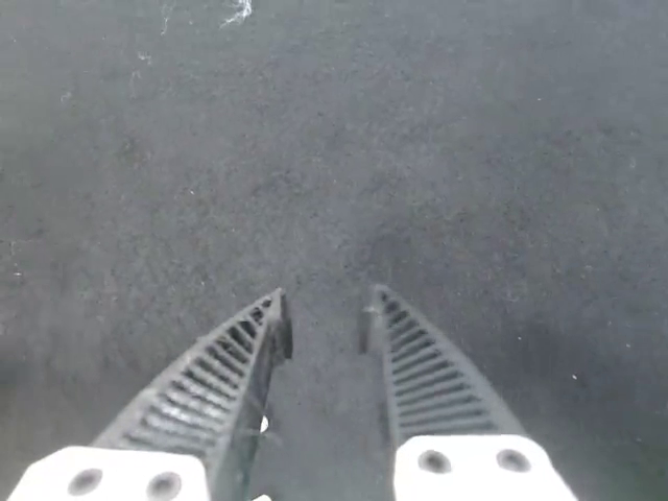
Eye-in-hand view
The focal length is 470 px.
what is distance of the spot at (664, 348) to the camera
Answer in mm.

155 millimetres

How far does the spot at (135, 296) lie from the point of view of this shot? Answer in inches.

8.1 inches

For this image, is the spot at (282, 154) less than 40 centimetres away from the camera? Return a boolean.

true

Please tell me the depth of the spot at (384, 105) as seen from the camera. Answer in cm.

20.7 centimetres

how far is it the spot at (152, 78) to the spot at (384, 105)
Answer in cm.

12.3 centimetres

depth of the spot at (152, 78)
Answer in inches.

9.6 inches

